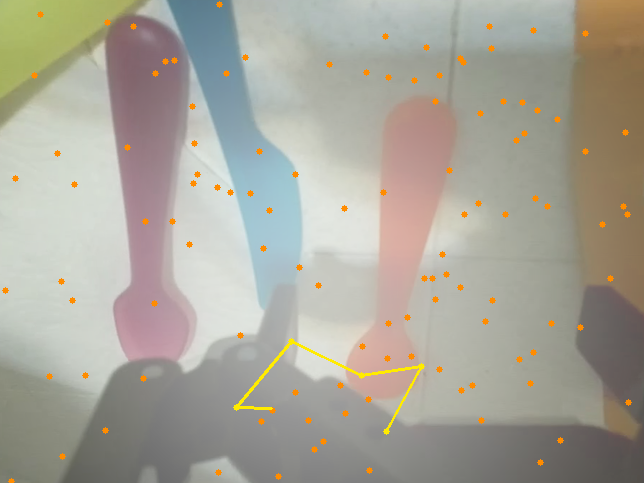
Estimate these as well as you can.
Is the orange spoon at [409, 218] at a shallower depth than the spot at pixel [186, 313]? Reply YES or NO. YES
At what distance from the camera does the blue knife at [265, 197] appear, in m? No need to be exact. about 0.19 meters
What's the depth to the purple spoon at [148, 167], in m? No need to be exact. about 0.18 meters
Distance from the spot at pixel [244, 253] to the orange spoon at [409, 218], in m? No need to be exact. about 0.07 meters
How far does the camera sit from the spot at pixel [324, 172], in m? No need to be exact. about 0.18 meters
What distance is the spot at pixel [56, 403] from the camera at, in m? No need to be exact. about 0.30 meters
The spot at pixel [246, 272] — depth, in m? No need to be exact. about 0.21 meters
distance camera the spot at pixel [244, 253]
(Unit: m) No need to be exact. about 0.21 meters
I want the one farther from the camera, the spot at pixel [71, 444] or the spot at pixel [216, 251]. the spot at pixel [71, 444]
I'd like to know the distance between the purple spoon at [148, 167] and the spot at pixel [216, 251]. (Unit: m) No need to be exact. about 0.04 meters
